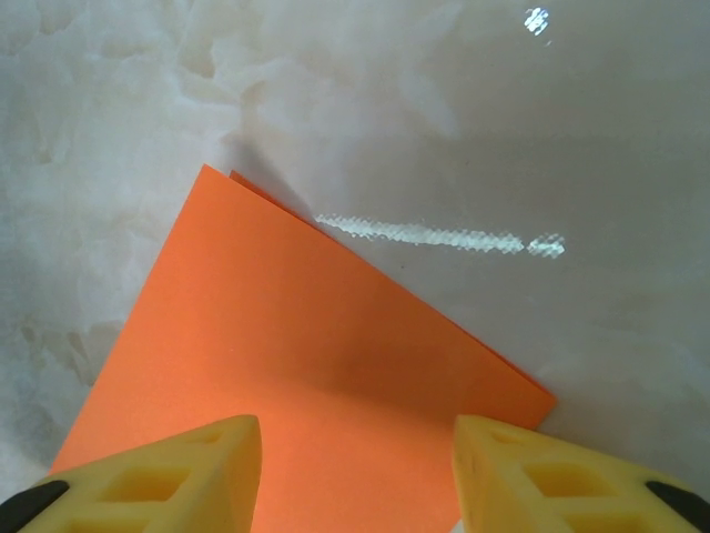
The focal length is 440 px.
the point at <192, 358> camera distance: 13.0 centimeters
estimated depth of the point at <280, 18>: 10.3 centimeters
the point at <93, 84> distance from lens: 14.0 centimeters
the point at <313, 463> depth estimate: 11.4 centimeters
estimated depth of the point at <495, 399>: 8.9 centimeters
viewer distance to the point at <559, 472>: 7.1 centimeters
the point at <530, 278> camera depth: 8.4 centimeters
